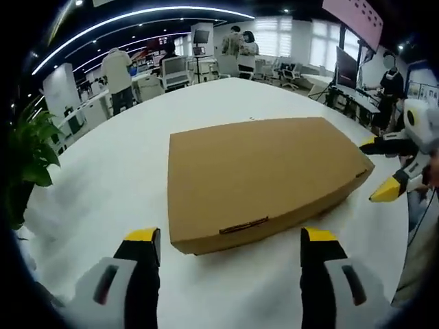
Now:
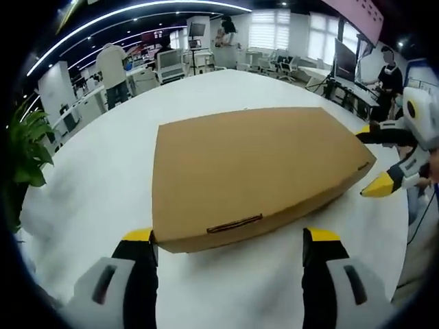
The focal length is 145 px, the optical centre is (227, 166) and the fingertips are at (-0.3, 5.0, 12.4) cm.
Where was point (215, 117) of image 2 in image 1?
[224, 128]
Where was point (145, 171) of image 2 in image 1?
[154, 177]
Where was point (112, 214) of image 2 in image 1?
[119, 215]
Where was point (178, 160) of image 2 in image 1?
[191, 168]
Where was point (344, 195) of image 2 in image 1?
[345, 201]
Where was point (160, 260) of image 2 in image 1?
[162, 260]
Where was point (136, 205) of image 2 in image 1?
[143, 208]
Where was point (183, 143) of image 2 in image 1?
[195, 152]
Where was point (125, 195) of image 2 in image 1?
[133, 198]
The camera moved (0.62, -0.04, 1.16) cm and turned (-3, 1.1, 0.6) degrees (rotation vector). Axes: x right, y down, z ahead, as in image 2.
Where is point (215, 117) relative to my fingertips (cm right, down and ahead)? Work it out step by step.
Same point in image 1: (224, 128)
Lens distortion: small
Corrected for the turn = (224, 128) rotated by (3, -1.1, -0.6) degrees = (221, 120)
Shift in x = 221 - 215 = 6 px, too small to triangulate
Estimated depth ≈ 18.5 cm
Right of the camera ≈ -1.6 cm
Down from the camera ≈ -6.6 cm
Offset = (right, down, depth) - fingertips = (-1.6, -6.6, 18.5) - (-0.3, 5.0, 12.4) = (-1.3, -11.6, 6.1) cm
Would the fingertips close on that exact spot? no
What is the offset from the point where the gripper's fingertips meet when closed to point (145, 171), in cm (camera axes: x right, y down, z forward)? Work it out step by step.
Same point in image 1: (154, 177)
Lens distortion: too large to triangulate
Estimated depth ≈ 24.5 cm
Right of the camera ≈ -15.6 cm
Down from the camera ≈ 0.9 cm
Offset = (right, down, depth) - fingertips = (-15.6, 0.9, 24.5) - (-0.3, 5.0, 12.4) = (-15.3, -4.1, 12.1) cm
Would the fingertips close on that exact spot? no
